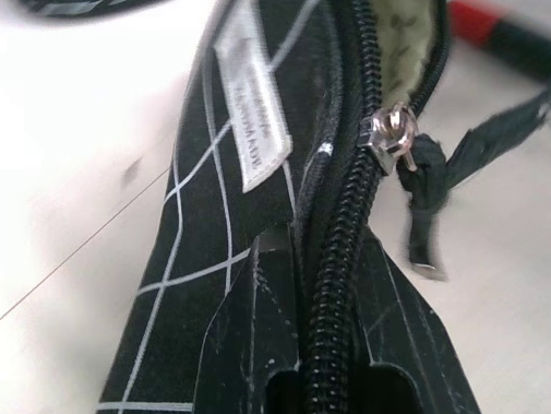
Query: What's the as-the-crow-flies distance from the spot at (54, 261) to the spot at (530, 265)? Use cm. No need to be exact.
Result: Just about 18 centimetres.
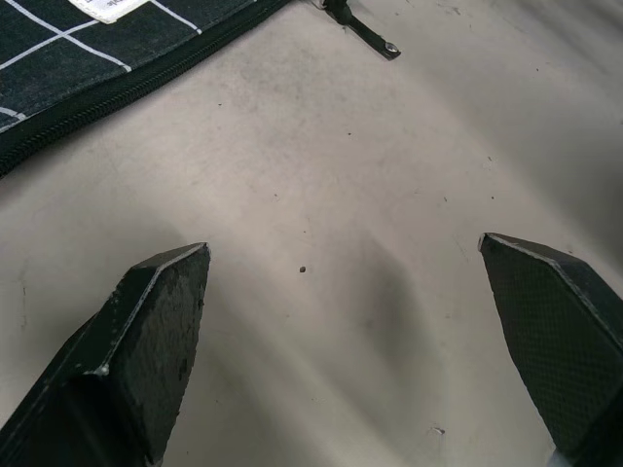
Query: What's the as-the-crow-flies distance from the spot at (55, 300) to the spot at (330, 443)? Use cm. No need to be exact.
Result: Just about 8 centimetres.
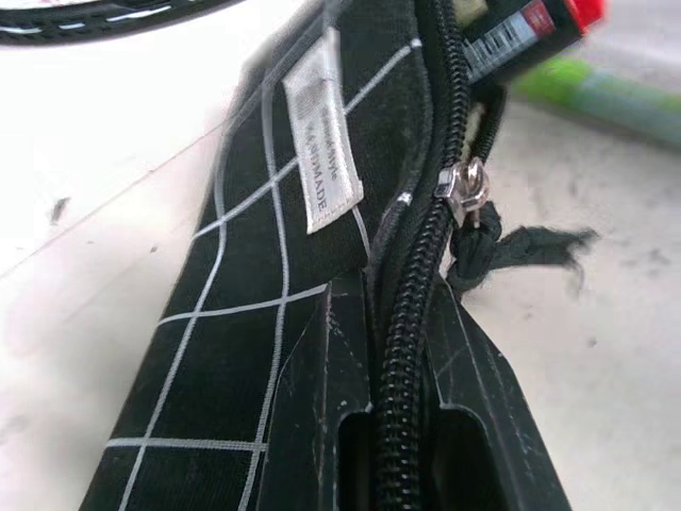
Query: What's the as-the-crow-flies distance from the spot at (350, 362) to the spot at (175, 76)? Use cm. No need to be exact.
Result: Just about 24 centimetres.
